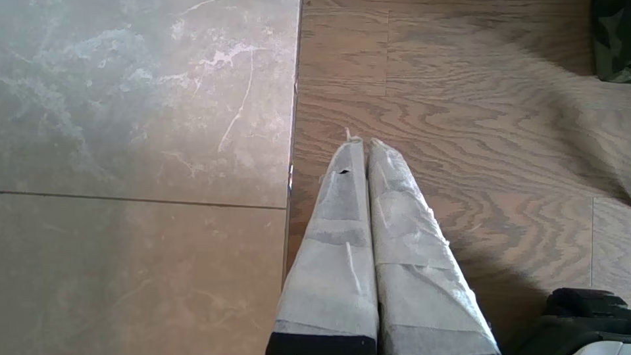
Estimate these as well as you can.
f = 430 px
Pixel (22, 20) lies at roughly 60.7cm from the camera.
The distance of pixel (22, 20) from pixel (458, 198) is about 66.9cm.
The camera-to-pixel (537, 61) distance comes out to 62.0cm.
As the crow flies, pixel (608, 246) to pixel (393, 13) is 46.1cm.
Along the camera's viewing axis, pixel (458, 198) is 61.1cm out.
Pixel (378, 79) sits 62.0cm from the camera.
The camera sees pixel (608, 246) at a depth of 60.6cm.
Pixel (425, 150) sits 61.5cm from the camera.
